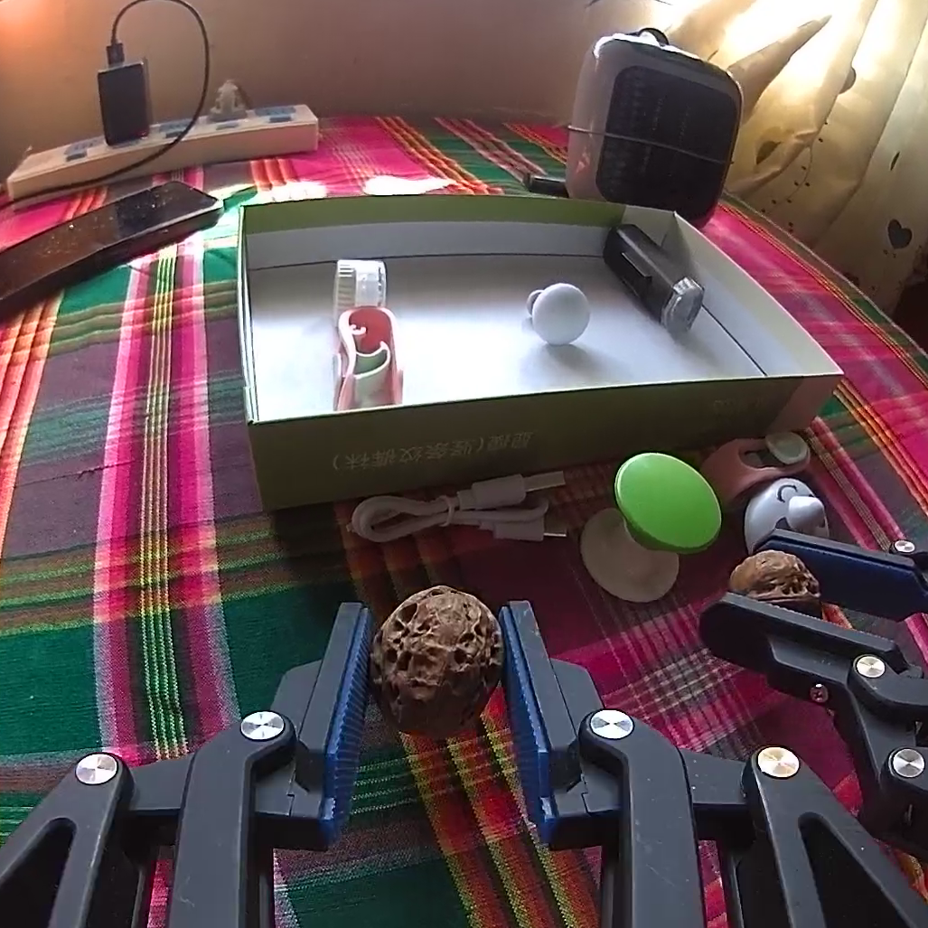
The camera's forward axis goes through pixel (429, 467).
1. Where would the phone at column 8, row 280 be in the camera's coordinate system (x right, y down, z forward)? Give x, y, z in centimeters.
(-22.1, -10.3, 21.5)
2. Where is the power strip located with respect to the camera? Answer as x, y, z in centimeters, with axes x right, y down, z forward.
(-13.1, -26.0, 35.0)
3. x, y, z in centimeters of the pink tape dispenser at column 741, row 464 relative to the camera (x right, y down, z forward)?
(10.5, -0.5, 16.9)
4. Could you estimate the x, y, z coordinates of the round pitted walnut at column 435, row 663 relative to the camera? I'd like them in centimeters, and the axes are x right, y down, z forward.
(0.0, 3.5, 10.0)
